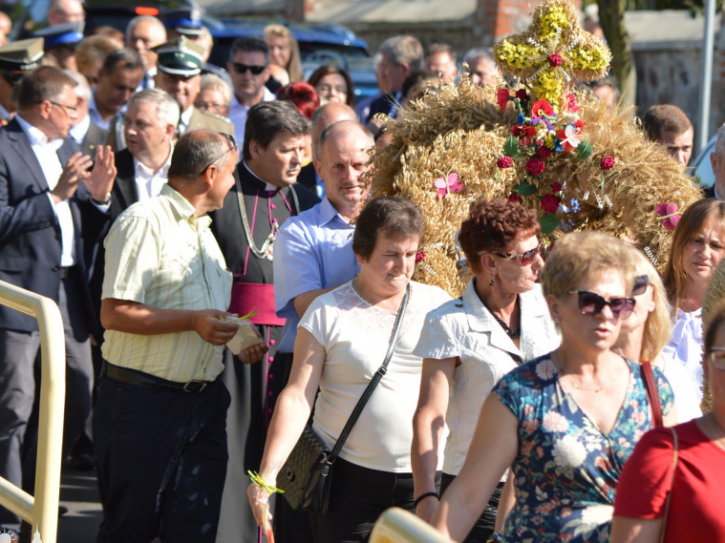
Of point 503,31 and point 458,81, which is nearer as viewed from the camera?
point 458,81

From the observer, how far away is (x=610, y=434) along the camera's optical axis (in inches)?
251

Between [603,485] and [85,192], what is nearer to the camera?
[603,485]

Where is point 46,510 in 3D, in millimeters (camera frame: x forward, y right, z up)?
(7553, -941, -711)

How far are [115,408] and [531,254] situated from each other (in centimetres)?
225

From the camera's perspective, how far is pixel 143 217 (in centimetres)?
961

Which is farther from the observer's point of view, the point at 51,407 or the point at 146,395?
the point at 146,395

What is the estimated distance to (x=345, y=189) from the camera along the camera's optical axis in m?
10.2

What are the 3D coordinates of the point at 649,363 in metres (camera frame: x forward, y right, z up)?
(6.76, 0.77, -0.25)

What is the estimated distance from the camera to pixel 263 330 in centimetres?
1060

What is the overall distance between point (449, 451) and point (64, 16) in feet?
55.5

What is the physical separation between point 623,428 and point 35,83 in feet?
21.7

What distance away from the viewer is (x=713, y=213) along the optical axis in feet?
30.5

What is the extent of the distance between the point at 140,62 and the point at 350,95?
101 inches

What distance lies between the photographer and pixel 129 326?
9.49 metres

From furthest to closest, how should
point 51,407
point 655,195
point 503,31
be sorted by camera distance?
point 503,31, point 655,195, point 51,407

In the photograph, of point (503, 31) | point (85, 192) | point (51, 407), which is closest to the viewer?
point (51, 407)

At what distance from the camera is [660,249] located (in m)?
9.75

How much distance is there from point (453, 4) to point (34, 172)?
82.2 ft

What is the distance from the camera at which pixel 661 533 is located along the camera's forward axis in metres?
5.66

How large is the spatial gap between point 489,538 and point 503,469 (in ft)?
4.73

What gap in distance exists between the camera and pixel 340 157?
33.7 feet

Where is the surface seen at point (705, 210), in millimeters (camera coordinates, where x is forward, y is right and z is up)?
(9314, 1265, 226)
